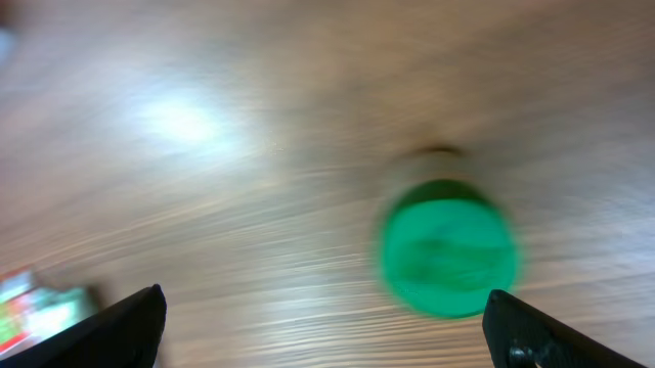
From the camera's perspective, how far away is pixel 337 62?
0.722 ft

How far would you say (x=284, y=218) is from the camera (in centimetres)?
27.2

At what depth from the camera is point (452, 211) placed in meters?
0.146

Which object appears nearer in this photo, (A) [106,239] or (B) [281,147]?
(B) [281,147]

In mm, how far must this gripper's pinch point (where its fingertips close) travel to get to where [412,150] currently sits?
155

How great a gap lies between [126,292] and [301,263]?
217 millimetres

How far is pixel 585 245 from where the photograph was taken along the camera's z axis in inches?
8.56

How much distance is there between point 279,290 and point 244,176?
110 mm

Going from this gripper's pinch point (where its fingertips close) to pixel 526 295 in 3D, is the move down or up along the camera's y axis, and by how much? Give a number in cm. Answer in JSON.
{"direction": "down", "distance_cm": 4.8}

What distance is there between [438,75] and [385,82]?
0.108ft

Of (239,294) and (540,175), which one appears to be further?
(239,294)

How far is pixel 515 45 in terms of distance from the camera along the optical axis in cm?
19.1

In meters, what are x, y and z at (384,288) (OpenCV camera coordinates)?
(0.049, 0.086, 0.270)

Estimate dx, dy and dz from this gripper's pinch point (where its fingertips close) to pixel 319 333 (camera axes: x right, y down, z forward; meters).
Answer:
(-0.004, 0.104, 0.210)

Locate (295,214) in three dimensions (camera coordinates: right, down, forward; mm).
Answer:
(-23, 25, 268)

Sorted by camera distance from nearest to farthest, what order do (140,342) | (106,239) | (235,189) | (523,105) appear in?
(140,342) < (523,105) < (235,189) < (106,239)

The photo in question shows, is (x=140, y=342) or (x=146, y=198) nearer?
(x=140, y=342)

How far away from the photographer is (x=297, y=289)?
0.964ft

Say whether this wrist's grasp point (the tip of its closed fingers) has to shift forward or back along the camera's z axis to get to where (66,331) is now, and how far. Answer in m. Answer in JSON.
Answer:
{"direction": "back", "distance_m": 0.028}

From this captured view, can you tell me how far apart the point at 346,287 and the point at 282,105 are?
15.7 centimetres

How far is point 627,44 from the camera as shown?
177mm

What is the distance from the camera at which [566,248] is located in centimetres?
22.1

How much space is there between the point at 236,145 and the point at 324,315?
166 millimetres

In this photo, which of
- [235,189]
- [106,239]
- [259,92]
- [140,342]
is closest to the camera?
[140,342]

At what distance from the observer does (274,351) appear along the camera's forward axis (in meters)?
0.328

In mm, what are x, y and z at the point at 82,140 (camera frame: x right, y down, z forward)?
(-222, -39, 302)

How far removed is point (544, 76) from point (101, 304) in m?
0.472
